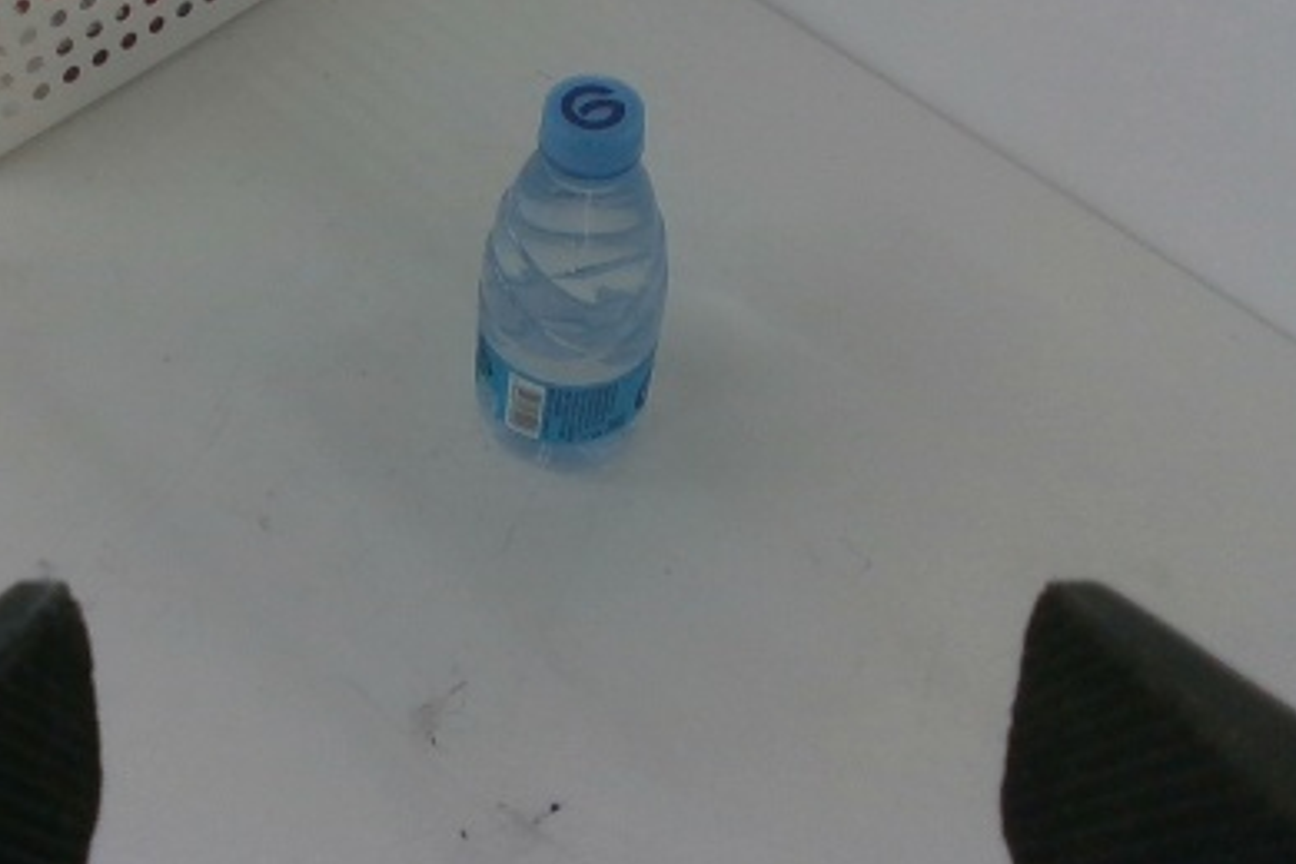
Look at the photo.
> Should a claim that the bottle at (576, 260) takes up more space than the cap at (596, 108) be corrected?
No.
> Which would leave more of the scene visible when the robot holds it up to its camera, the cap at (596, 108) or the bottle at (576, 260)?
The cap.
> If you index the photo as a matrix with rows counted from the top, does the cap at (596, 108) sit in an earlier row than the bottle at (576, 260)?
Yes.
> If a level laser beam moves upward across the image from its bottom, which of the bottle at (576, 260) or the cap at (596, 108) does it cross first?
The bottle.
